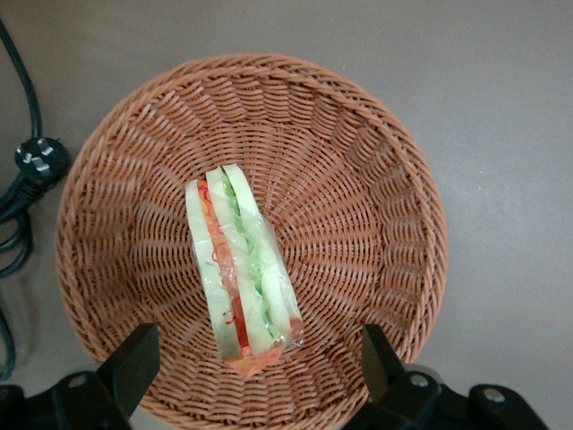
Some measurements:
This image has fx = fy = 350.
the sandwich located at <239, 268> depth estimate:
0.219 m
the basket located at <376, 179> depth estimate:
0.281 m
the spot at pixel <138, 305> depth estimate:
0.304 m
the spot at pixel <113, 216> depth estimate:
0.285 m
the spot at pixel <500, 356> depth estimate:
0.316 m
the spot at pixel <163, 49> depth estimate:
0.300 m
